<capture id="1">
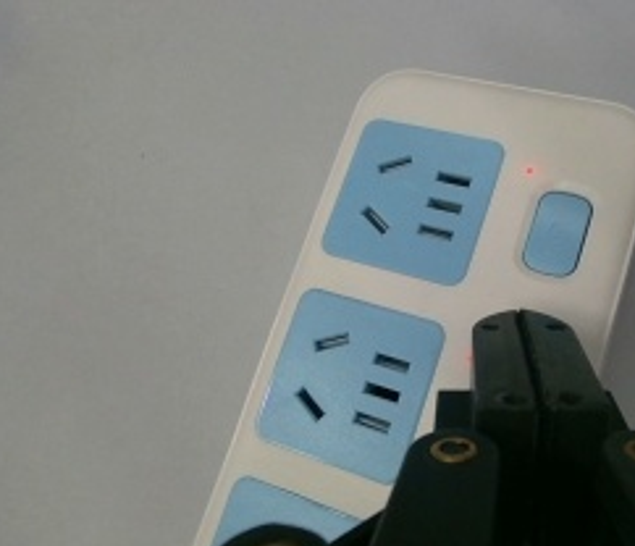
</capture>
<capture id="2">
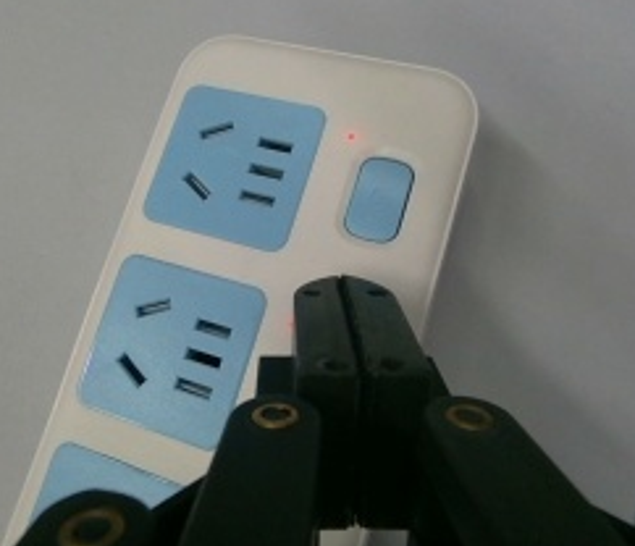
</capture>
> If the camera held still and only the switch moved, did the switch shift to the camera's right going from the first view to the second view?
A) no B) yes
A)
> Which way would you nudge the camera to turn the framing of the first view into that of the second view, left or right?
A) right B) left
A)
